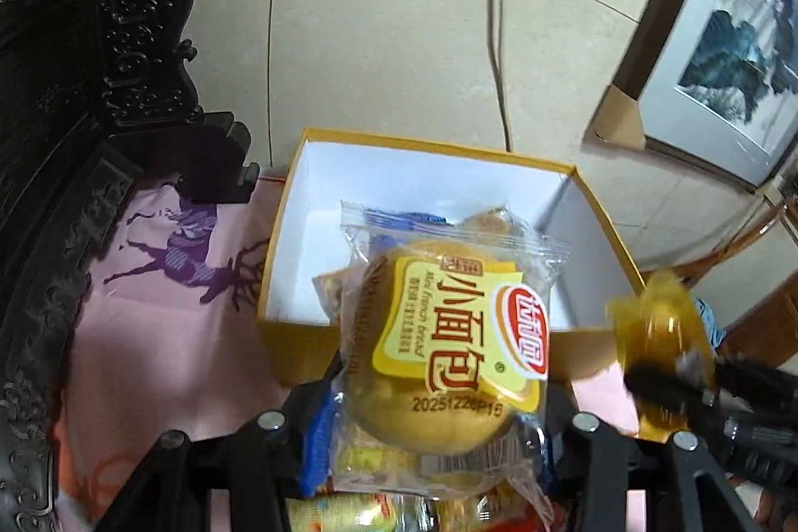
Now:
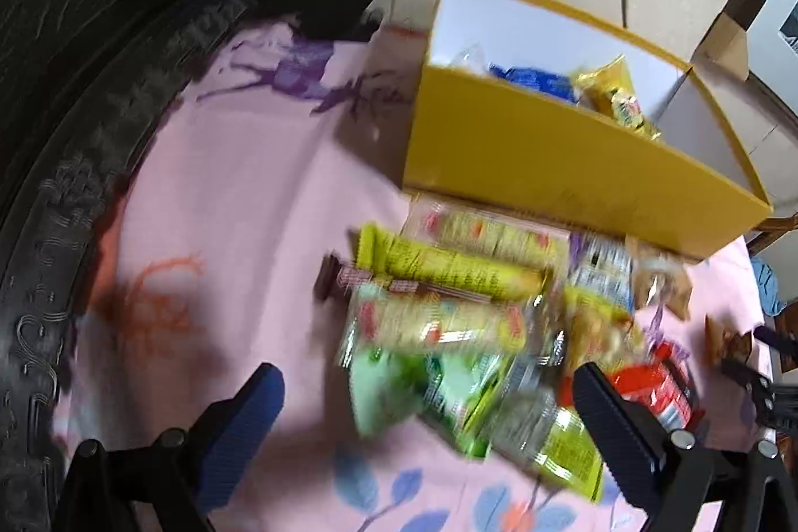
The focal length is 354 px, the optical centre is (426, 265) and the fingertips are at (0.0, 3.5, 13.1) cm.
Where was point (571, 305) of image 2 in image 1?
[436, 483]
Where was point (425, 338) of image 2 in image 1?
[309, 530]
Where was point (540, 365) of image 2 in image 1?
[420, 528]
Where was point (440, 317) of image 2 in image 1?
[318, 514]
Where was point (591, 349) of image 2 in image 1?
[456, 518]
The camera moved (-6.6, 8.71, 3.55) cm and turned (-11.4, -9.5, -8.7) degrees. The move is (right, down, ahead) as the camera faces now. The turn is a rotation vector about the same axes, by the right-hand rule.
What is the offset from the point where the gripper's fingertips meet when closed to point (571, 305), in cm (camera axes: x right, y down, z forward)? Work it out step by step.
Same point in image 1: (436, 483)
Lens distortion: too large to triangulate
Estimated depth ≈ 20.9 cm
Right of the camera ≈ 9.1 cm
Down from the camera ≈ 2.5 cm
From the fingertips = (right, down, depth) - fingertips = (9.1, 2.5, 20.9) - (0.0, 3.5, 13.1) = (9.1, -1.0, 7.8) cm
Between the fingers? no
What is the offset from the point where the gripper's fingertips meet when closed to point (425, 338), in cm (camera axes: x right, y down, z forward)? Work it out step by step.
Same point in image 1: (309, 530)
Lens distortion: too large to triangulate
Estimated depth ≈ 17.9 cm
Right of the camera = (x - centre x) × depth / focal length = (425 - 426) × 17.9 / 354 = -0.1 cm
Down from the camera = (y - centre y) × depth / focal length = (338 - 265) × 17.9 / 354 = 3.7 cm
From the fingertips = (right, down, depth) - fingertips = (-0.1, 3.7, 17.9) - (0.0, 3.5, 13.1) = (-0.1, 0.2, 4.8) cm
Between the fingers? no
